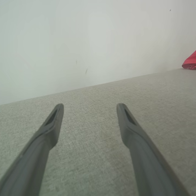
From the camera, how far is point (x=53, y=51)?
=> About 40.7 cm
Am I right that point (x=189, y=45) is closer to the camera than point (x=15, y=99), or not? (yes/no)
=> No
In this picture, how far from the camera is point (x=75, y=40)?
=> About 42.8 cm
Which is closer to the camera if you compare point (x=76, y=39) and point (x=28, y=37)?
=> Point (x=28, y=37)
Guess how far point (x=125, y=119) is from the lens.
=> About 9.0 cm
